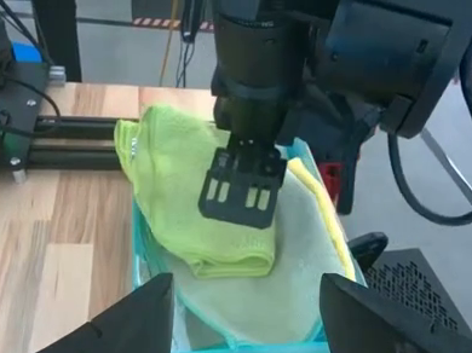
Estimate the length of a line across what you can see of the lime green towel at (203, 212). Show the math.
True size ≈ 17.8 cm
Opposite edges: (151, 107), (236, 276)
Apparent size = √((236 - 151)² + (276 - 107)²) = 189 px
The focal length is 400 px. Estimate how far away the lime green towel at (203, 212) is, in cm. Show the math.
Depth = focal length · true size / apparent size = 400 · 17.8 / 189 = 37.7 cm
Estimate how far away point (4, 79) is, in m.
0.483
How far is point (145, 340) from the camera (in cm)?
7.8
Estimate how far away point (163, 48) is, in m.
2.352
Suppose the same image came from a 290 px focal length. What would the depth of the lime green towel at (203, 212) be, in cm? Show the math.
Depth = focal length · true size / apparent size = 290 · 17.8 / 189 = 27.3 cm
